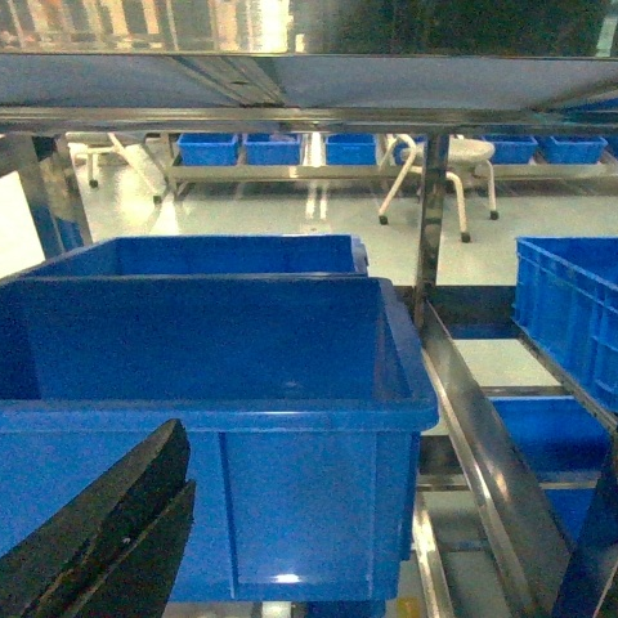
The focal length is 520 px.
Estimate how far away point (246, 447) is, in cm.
33.2
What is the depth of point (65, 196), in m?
0.877
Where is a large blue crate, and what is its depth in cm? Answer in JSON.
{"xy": [125, 256], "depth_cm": 98.5}
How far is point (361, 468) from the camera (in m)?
0.340
